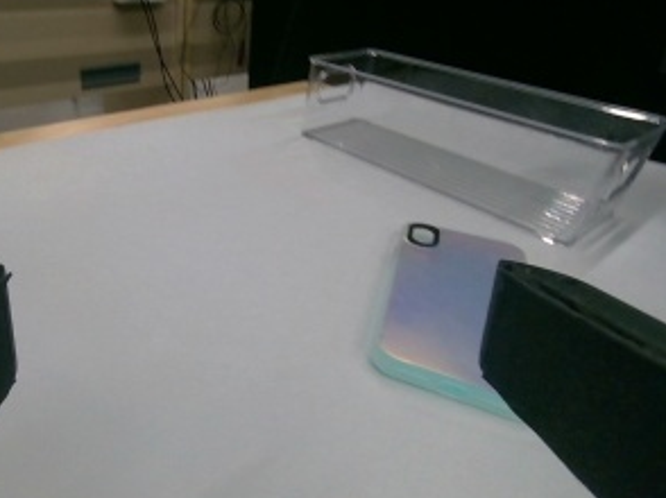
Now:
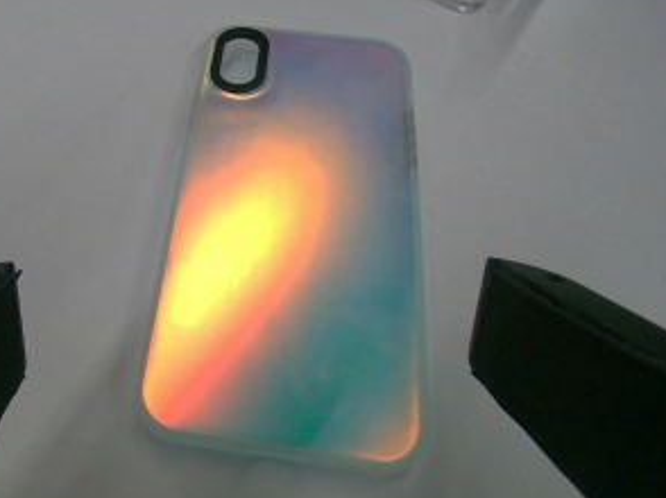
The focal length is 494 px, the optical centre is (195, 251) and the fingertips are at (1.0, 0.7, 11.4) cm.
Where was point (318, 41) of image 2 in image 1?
[469, 238]
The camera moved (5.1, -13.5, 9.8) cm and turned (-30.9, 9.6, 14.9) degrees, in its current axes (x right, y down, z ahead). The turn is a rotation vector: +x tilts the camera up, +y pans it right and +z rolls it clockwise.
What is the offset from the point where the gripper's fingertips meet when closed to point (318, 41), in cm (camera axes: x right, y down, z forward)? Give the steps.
Same point in image 1: (469, 238)
Lens distortion: small
Corrected for the turn = (469, 238) rotated by (30.9, -9.6, -14.9) degrees = (363, -122)
Parallax in y = -122 − 41 = -163 px
Pixels from centre = -122 − 251 = -373 px
Depth = (focal length × move down − pixels from centre × move ahead) / parallax = (494 × (-13.5) − (-373) × 9.8) / (-163) = (-6669 − (-3655.4)) / (-163) = -3013.6 / (-163) = 18.5 cm
Right of the camera = (x − centre x) × depth / focal length = (318 − 195) × 18.5 / 494 = 4.6 cm
Down from the camera = (y − centre y) × depth / focal length = (41 − 251) × 18.5 / 494 = -7.9 cm
Offset = (right, down, depth) − fingertips = (4.6, -7.9, 18.5) − (1.0, 0.7, 11.4) = (3.6, -8.6, 7.1) cm
Between the fingers? no
